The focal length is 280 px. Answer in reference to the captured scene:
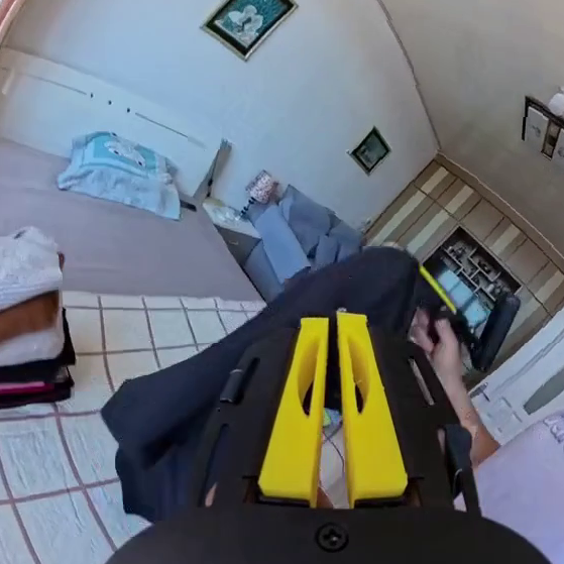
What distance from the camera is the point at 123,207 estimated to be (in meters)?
1.876

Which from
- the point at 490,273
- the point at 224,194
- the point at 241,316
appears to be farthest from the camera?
the point at 490,273

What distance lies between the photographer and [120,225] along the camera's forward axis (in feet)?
5.560

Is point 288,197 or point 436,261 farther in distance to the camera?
point 436,261

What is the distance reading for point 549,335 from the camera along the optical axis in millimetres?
1995

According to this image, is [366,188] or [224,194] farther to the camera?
[366,188]

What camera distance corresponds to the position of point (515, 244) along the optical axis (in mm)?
4089

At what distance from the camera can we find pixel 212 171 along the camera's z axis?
2.882 m

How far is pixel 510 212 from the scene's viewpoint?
418.3cm

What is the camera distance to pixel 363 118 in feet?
11.655

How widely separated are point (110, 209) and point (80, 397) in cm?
140.7

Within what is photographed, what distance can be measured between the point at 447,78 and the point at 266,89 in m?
2.366

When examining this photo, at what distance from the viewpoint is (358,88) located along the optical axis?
3133mm

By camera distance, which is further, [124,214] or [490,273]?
[490,273]

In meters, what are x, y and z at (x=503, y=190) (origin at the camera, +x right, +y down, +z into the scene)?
(3.884, -1.804, 3.966)

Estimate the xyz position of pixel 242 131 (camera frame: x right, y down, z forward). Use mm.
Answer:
(-452, -1610, 2839)

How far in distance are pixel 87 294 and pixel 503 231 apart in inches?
234.97

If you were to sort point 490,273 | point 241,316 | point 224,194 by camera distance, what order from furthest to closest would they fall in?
point 490,273 → point 224,194 → point 241,316

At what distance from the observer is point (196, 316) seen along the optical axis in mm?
1492

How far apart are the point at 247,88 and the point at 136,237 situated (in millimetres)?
1908

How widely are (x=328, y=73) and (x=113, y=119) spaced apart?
2.317m

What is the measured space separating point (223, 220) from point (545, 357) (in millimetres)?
3706

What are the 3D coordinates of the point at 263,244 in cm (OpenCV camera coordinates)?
(-22.0, -44.7, 340.1)
